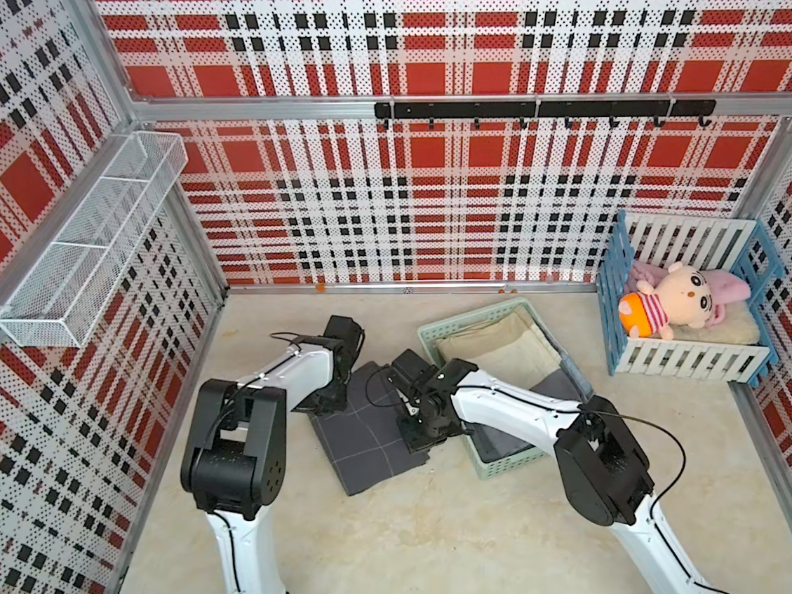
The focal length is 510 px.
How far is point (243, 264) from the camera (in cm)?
124.4
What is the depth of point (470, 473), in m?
0.935
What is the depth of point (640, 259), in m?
1.173
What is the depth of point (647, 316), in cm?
98.8
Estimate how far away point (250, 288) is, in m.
1.297
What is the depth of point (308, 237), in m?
1.187
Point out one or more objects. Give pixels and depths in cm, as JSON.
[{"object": "pink plush doll", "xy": [664, 298], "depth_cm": 98.6}, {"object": "blue white toy crib", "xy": [745, 245], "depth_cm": 111.4}, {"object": "cream fluffy crib mattress", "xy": [738, 324], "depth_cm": 104.9}]
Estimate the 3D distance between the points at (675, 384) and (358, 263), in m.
0.766
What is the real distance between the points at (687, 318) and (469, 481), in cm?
52.1
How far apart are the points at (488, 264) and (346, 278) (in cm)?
35.6
